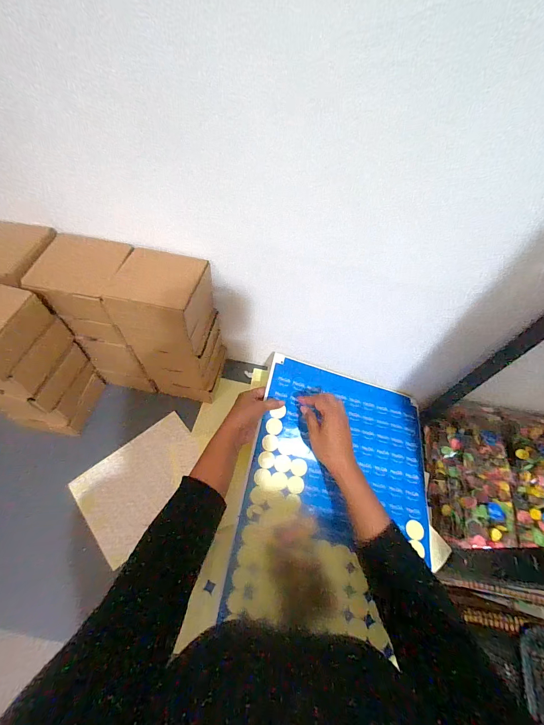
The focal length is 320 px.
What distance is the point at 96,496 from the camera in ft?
1.716

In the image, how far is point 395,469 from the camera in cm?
57.7

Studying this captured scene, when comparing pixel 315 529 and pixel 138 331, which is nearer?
pixel 138 331

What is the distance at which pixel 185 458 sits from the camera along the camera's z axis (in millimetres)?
567

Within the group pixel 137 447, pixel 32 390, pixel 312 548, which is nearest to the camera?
pixel 32 390

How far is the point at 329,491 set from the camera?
0.548 metres

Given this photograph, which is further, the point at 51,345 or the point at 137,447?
the point at 137,447

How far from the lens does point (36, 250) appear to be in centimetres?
43.9

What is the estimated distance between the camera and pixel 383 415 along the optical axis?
62.1cm

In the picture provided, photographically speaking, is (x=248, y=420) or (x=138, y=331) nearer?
(x=138, y=331)

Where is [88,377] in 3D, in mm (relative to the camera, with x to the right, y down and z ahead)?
(-326, 27, 560)

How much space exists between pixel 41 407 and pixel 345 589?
53.2cm

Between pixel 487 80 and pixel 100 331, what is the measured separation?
23.93 inches

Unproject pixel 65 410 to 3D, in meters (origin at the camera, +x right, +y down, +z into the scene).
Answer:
(-0.338, 0.079, 0.516)

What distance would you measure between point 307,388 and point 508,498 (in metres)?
0.384

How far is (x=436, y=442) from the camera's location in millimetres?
623

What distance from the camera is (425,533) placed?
525 millimetres

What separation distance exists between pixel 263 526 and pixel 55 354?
0.416 metres

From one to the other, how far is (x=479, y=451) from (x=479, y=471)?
0.036 meters

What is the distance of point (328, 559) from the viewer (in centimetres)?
50.4

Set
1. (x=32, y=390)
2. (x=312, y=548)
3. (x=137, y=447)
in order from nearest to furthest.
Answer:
1. (x=32, y=390)
2. (x=312, y=548)
3. (x=137, y=447)

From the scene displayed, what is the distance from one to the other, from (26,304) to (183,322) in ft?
0.614

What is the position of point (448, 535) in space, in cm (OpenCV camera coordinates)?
(30.0, 29.4, 53.5)
